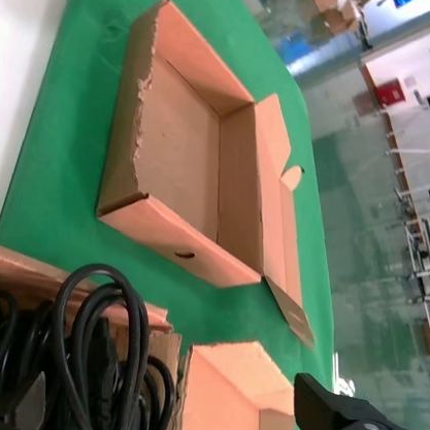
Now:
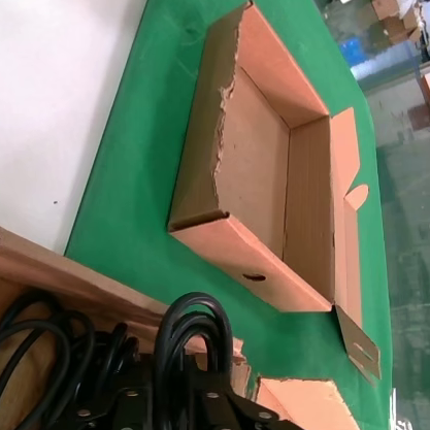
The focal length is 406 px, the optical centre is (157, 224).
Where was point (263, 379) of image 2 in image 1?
[195, 347]
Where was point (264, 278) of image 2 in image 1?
[193, 255]
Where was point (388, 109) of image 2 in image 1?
[333, 98]
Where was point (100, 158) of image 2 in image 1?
[24, 151]
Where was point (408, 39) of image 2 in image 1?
[348, 30]
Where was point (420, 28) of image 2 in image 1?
[357, 19]
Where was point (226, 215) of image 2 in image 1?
[145, 195]
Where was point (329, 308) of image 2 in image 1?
[259, 279]
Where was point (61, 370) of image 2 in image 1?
out of view
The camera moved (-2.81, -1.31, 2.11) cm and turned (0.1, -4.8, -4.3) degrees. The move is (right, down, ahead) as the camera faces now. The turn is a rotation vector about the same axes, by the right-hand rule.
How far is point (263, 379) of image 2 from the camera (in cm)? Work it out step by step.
Match in image 1: (195, 347)
Lens distortion: small
Without the rotation = (195, 347) rotated by (-0.1, 4.8, 4.3) degrees = (220, 353)
Shift in x = 220 - 263 = -43 px
Pixels from centre = 220 - 157 = 63 px
Depth = (focal length × move right - pixels from centre × move ahead) / shift = (406 × (-2.81) - 63 × 2.11) / (-43) = (-1140.86 - 132.93) / (-43) = -1273.79 / (-43) = 29.6 cm
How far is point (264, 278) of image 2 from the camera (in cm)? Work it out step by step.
Match in image 1: (193, 255)
Lens distortion: small
Without the rotation = (193, 255) rotated by (-0.1, 4.8, 4.3) degrees = (225, 260)
Shift in x = 225 - 264 = -39 px
Pixels from centre = 225 - 157 = 68 px
Depth = (focal length × move right - pixels from centre × move ahead) / shift = (406 × (-2.81) - 68 × 2.11) / (-39) = (-1140.86 - 143.48) / (-39) = -1284.34 / (-39) = 32.9 cm
